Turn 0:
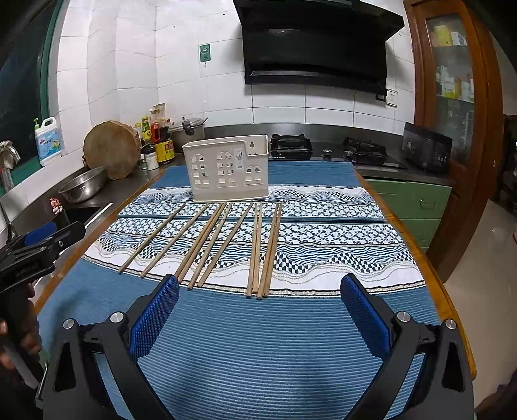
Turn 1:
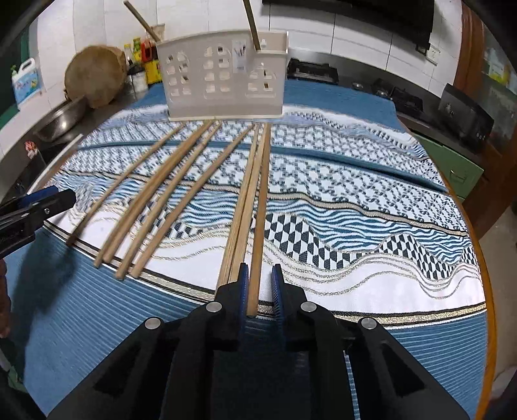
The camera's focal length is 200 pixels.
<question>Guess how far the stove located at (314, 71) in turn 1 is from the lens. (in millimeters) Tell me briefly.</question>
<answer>About 608 mm.</answer>
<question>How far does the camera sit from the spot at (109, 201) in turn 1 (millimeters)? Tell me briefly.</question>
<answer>Close to 173 mm.</answer>
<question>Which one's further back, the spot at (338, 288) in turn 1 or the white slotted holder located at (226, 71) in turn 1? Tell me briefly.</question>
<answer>The white slotted holder located at (226, 71) in turn 1 is farther.</answer>
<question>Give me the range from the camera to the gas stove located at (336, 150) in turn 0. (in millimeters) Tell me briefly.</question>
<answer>Around 971 mm.</answer>
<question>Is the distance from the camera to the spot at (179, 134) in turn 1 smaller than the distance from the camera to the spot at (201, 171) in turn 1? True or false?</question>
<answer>False</answer>
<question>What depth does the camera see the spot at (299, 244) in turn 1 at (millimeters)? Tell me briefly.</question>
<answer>145 mm or so.</answer>
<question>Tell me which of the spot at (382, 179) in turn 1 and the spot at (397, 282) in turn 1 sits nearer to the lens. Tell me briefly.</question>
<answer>The spot at (397, 282) in turn 1 is in front.</answer>
